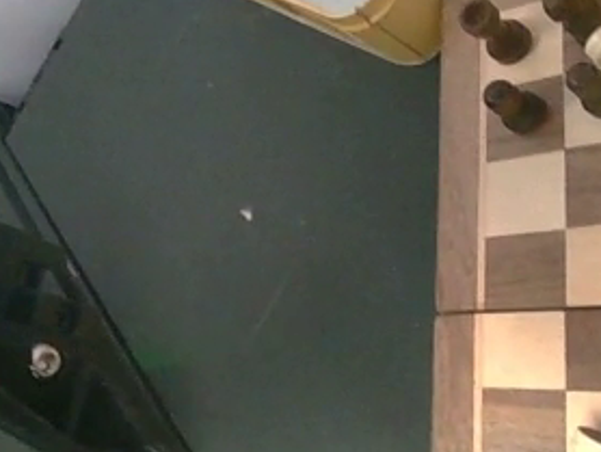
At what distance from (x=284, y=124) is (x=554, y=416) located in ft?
0.690

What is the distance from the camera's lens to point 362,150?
0.410 m

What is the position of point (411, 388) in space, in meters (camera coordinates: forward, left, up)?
(0.364, -0.046, -0.068)

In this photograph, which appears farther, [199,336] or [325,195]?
[199,336]

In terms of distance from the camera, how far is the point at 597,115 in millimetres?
315

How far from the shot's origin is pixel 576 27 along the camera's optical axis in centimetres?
30.6

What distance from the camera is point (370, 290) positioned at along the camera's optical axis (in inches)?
15.25

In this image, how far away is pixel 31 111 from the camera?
611mm

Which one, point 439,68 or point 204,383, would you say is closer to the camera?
point 439,68

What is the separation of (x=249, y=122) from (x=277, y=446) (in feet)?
0.569

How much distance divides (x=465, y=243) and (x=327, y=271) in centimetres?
8.7

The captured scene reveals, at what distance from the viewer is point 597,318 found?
299 mm

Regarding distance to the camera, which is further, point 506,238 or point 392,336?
point 392,336

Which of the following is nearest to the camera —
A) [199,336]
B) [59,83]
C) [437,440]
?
[437,440]

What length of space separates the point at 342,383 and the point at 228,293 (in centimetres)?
9.0

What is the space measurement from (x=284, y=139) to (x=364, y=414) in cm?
14.9

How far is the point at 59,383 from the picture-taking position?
0.522 ft

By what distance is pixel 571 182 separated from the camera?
0.316 metres

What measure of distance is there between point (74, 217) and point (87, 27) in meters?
0.141

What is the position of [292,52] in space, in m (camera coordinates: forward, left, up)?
(0.454, 0.005, 0.092)

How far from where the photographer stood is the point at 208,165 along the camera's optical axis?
0.476m

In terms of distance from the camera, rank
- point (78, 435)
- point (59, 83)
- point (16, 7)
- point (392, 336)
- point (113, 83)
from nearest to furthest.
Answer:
point (78, 435), point (392, 336), point (113, 83), point (59, 83), point (16, 7)

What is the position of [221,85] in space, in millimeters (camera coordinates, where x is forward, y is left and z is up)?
(484, 46, 80)
